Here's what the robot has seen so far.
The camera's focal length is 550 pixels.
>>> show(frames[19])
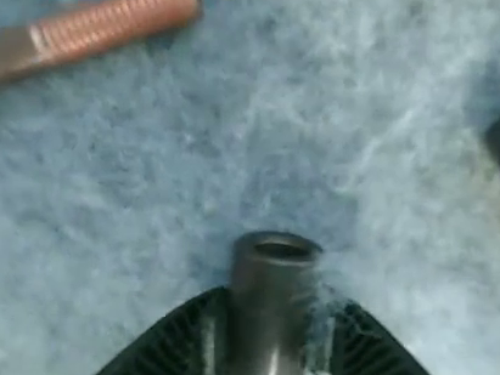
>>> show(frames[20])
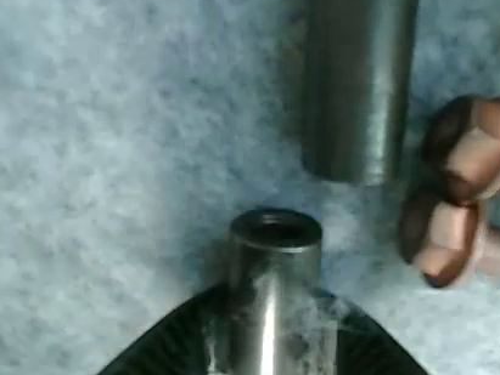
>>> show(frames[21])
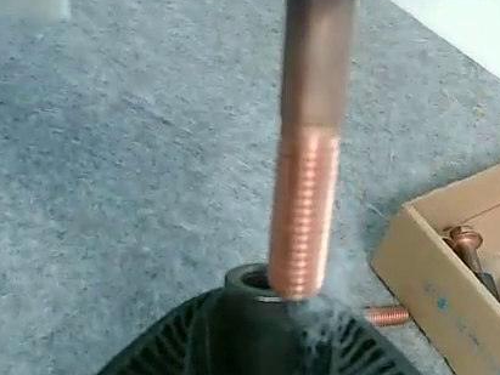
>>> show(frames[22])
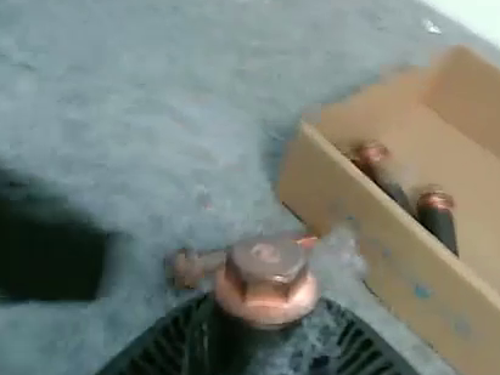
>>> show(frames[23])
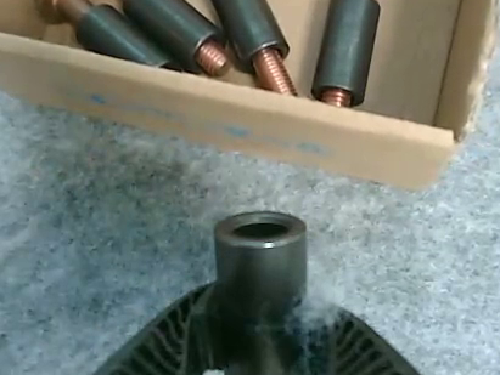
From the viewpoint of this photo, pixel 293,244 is 9.6 centimeters away.
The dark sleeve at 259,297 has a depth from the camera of 9.8 centimeters.
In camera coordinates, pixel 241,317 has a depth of 10.0 centimeters.
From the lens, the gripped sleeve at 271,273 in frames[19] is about 10.0 centimeters away.
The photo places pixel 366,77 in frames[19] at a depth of 9.9 centimeters.
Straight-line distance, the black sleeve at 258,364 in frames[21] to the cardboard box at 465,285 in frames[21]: 16.5 centimeters.
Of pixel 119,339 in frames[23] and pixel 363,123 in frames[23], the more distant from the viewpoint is pixel 119,339 in frames[23].
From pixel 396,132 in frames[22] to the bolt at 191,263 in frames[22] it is 17.1 centimeters.
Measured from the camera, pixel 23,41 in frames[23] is 15.3 centimeters away.
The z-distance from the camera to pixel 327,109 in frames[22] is 27.1 centimeters.
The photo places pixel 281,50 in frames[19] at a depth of 10.0 centimeters.
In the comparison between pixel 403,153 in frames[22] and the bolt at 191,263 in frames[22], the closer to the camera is the bolt at 191,263 in frames[22].
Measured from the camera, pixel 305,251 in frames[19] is 10.7 centimeters away.
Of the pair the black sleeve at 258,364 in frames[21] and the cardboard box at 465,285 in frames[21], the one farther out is the cardboard box.
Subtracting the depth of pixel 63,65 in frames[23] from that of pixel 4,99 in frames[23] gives 5.9 centimeters.
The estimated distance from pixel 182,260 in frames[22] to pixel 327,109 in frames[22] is 10.2 centimeters.
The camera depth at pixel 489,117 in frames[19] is 9.8 centimeters.
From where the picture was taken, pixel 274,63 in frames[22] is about 37.7 centimeters away.
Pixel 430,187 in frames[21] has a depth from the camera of 35.9 centimeters.
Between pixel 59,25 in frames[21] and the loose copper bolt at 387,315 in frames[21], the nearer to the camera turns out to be the loose copper bolt at 387,315 in frames[21].
